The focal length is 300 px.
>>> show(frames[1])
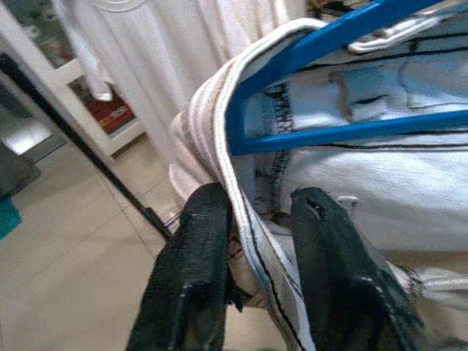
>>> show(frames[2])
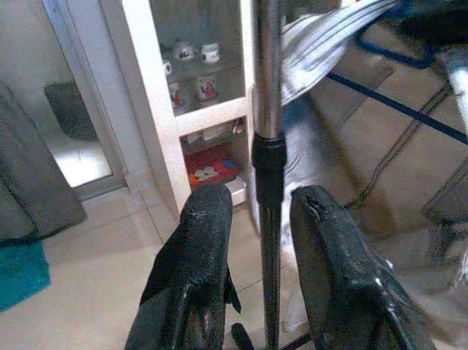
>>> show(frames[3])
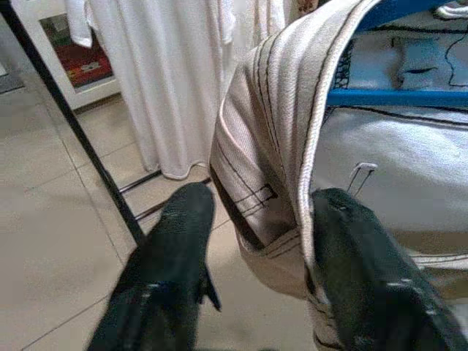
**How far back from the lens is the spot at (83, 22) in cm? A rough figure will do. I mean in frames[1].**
64cm

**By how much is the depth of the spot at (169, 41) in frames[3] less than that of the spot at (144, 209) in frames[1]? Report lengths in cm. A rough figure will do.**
16cm

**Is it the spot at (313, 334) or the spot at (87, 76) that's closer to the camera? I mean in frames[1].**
The spot at (313, 334)

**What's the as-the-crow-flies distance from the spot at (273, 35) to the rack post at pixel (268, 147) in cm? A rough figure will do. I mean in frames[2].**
9cm

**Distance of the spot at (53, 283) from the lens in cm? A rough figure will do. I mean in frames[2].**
97cm

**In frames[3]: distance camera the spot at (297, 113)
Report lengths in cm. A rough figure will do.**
9cm

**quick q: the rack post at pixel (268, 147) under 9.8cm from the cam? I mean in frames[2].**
No

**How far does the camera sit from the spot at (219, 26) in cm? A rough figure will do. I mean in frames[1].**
63cm

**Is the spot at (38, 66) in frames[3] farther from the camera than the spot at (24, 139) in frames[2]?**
No

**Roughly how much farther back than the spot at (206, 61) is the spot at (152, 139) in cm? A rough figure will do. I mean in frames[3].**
25cm

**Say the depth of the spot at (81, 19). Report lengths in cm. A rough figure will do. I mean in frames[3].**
69cm

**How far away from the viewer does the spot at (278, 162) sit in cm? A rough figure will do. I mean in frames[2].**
25cm

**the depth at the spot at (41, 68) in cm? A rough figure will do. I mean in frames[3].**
61cm

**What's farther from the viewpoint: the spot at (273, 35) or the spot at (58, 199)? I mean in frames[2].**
The spot at (58, 199)

